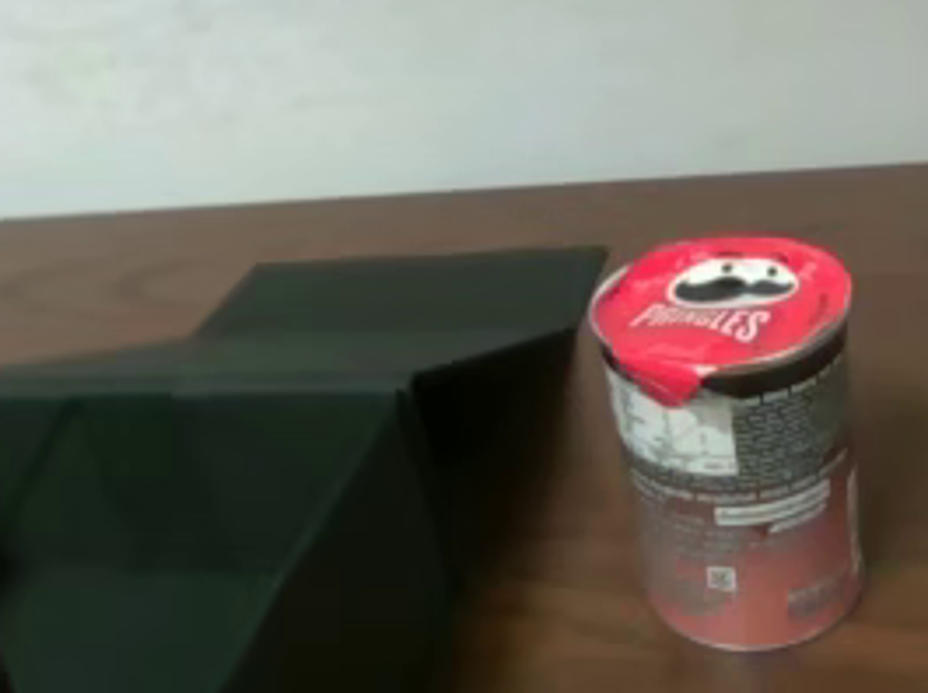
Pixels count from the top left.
Query: What's the grasp width for the can at (716, 320)?
Result: Roughly 2.3 inches.
Query: Before I go further, how long is the can at (716, 320)?
Result: Roughly 4.6 inches.
